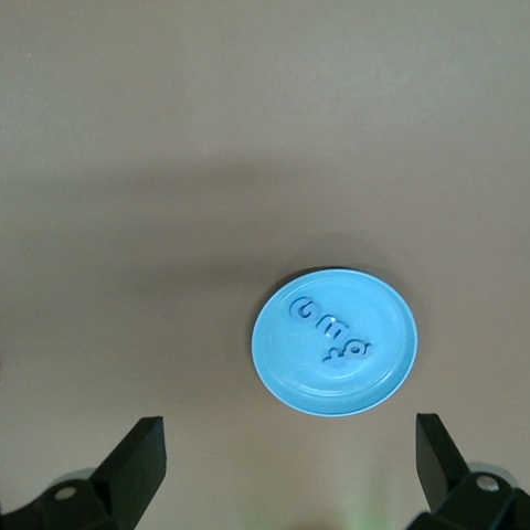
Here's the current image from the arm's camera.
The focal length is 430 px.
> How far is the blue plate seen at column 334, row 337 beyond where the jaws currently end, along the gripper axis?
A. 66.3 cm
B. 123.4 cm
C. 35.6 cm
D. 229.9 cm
C. 35.6 cm
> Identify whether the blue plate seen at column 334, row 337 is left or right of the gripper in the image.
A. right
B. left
A. right
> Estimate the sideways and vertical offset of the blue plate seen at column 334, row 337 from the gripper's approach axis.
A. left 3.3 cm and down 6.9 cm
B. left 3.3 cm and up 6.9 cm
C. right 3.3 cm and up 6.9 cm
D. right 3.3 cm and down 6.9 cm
D. right 3.3 cm and down 6.9 cm
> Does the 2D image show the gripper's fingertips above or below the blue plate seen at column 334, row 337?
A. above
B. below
B. below
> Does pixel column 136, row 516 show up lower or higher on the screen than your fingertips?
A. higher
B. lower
B. lower
